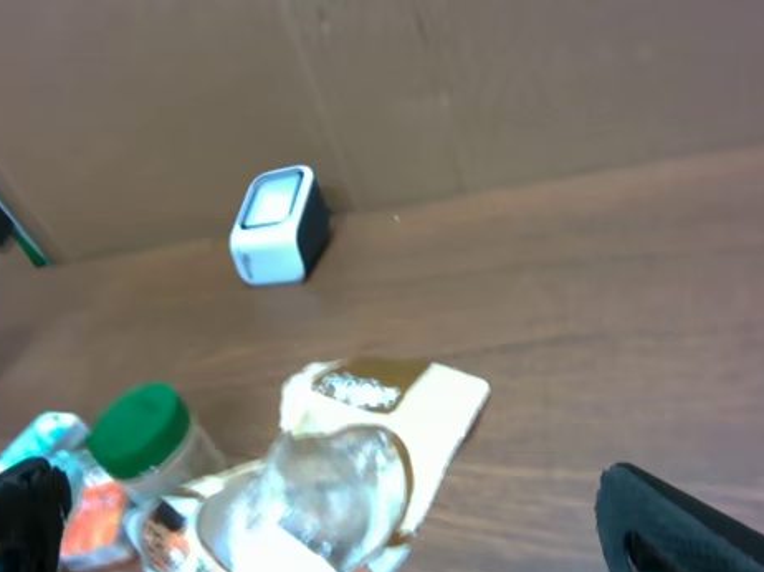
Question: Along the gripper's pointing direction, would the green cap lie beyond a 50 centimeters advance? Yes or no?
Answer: no

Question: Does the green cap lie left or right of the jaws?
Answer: The answer is left.

